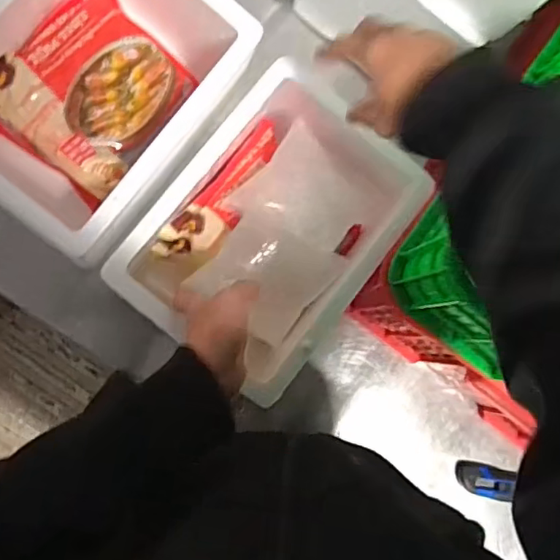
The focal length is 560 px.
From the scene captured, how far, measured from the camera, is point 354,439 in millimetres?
815

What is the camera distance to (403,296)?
22.92 inches

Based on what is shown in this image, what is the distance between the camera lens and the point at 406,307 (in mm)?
584

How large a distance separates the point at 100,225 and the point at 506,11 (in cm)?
46.4

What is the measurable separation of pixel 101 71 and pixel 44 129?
0.293ft

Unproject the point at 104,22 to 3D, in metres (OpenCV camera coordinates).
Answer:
(-0.195, -0.278, 0.604)

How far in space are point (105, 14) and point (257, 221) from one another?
0.936 feet

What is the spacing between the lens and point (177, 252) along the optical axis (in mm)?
633

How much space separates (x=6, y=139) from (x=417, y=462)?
2.239 ft

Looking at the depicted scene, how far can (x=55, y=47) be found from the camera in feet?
1.928

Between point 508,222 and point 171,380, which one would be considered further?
point 171,380

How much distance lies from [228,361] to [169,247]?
222 millimetres

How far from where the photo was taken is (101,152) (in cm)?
60.3

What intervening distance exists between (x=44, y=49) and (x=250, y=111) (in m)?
0.231

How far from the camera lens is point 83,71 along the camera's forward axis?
59.6 centimetres

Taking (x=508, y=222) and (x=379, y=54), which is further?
(x=379, y=54)

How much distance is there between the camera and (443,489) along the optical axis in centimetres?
76.1

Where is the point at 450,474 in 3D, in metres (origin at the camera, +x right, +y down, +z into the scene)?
(0.224, 0.265, 0.765)

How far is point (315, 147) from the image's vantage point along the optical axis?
2.020 feet

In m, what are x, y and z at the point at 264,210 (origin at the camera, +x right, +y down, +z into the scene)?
(-0.020, -0.070, 0.581)
